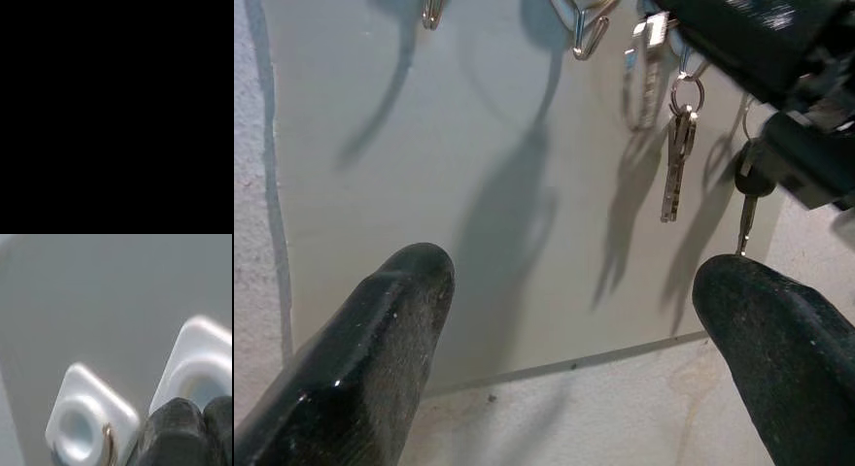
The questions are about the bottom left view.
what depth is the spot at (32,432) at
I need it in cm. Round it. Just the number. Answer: 22
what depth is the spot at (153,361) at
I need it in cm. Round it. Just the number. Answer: 16
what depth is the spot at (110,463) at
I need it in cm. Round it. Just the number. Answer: 18
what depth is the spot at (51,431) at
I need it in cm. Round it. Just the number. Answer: 20
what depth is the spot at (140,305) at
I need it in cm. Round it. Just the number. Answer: 17
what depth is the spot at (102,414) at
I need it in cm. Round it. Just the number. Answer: 18
